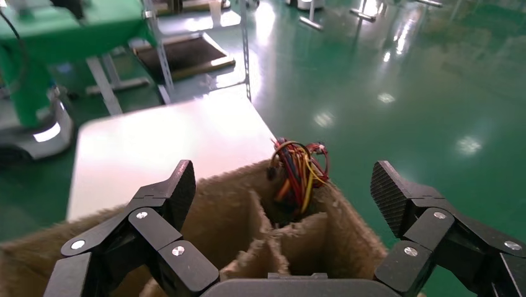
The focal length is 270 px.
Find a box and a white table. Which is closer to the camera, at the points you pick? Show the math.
Box: pixel (230, 216), depth ≈ 41.6 cm
White table: pixel (167, 136), depth ≈ 88.0 cm
Compare the depths: 41.6 < 88.0
Answer: box
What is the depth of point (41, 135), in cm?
161.6
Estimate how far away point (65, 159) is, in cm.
172.2
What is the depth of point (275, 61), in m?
2.770
